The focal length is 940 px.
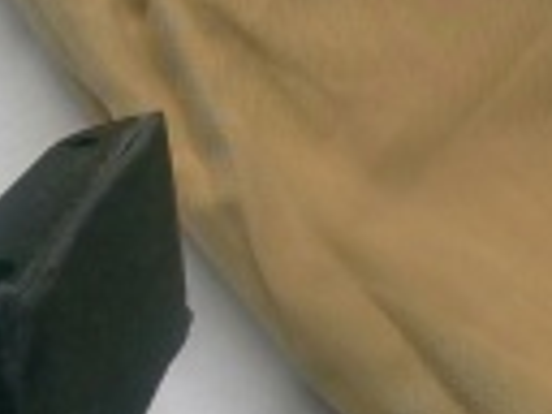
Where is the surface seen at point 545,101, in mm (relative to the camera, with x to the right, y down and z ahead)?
(53, -21, 179)

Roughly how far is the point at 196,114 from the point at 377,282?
4.1 cm

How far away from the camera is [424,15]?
0.573 ft

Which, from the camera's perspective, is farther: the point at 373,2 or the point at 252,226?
the point at 373,2

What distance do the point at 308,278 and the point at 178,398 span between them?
0.032m

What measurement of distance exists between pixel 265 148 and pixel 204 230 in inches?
0.67

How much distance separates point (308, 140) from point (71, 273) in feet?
0.273

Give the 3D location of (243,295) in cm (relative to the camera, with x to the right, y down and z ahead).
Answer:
(-0.5, 1.5, 15.6)

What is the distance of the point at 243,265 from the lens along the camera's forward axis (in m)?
0.153

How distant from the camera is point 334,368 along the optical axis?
0.149 m

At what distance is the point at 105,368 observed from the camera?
9.3 centimetres

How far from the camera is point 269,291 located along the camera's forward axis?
0.495 feet

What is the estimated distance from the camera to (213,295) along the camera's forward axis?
173 millimetres

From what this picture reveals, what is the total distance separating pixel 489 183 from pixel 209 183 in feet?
0.172

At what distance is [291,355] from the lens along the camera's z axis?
16.8 cm

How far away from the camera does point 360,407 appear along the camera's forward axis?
0.150m

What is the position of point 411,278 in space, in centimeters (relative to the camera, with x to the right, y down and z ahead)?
(2.3, 1.2, 15.5)

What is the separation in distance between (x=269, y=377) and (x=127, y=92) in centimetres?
5.5

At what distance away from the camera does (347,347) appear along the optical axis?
0.148 metres
